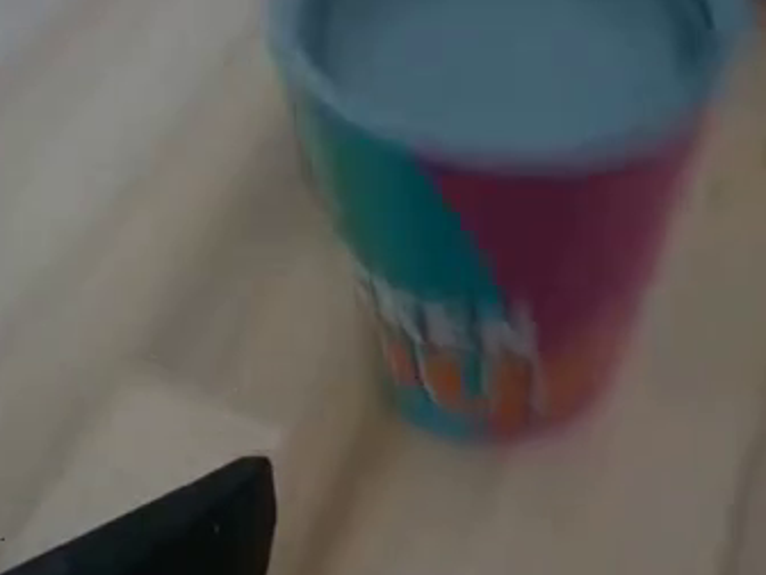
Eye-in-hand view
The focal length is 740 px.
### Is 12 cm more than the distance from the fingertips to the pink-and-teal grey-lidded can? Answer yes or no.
yes

